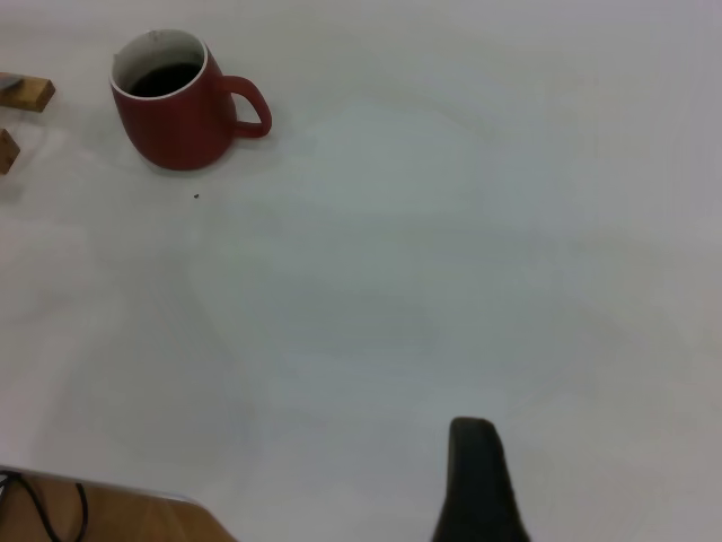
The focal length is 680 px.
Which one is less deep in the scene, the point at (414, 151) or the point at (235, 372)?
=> point at (235, 372)
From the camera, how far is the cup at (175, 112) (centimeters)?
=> 53.8
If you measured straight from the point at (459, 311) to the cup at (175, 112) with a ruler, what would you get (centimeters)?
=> 27.0
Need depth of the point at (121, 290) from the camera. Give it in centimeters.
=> 54.9
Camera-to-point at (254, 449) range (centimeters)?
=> 48.0
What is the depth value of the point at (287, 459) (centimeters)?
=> 47.6
